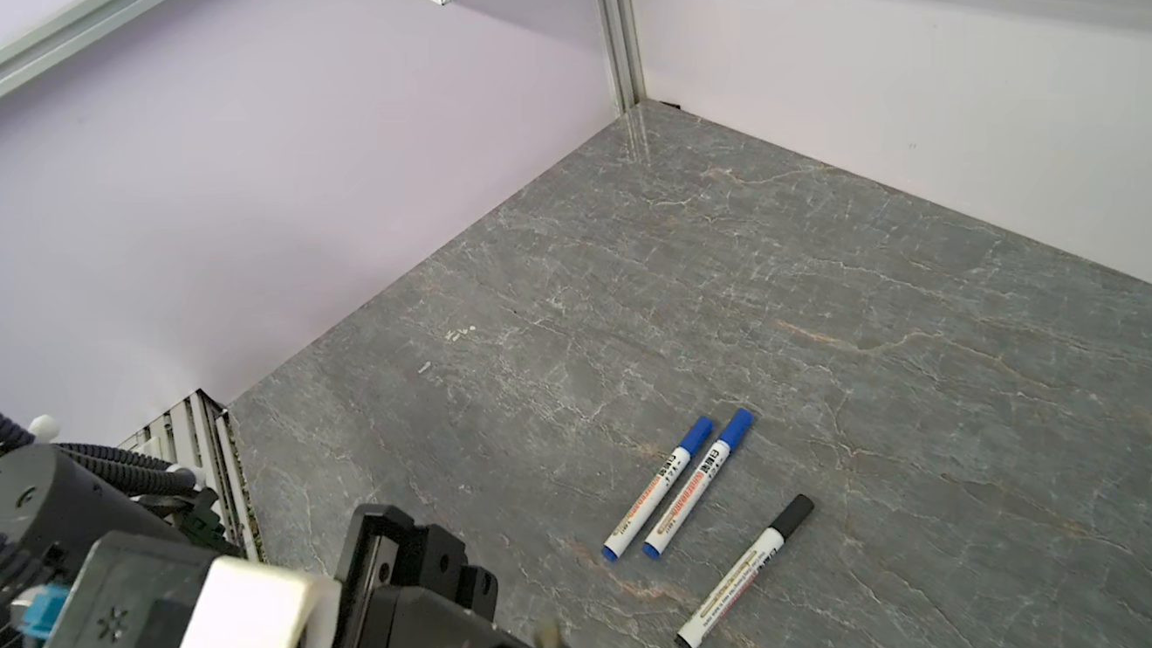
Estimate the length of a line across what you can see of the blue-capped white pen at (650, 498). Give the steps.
True size ≈ 13.8 cm
Edge pixels: (606, 557), (710, 420)
Size in the image = √((710 - 606)² + (557 - 420)²) = 172 px
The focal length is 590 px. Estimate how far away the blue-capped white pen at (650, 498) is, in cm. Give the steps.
Depth = focal length · true size / size in the image = 590 · 13.8 / 172 = 47.3 cm
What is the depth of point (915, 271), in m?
0.52
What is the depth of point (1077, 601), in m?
0.35
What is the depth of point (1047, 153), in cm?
46.5
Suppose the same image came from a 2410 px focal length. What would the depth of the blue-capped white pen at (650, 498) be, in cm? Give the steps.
Depth = focal length · true size / size in the image = 2410 · 13.8 / 172 = 193.4 cm
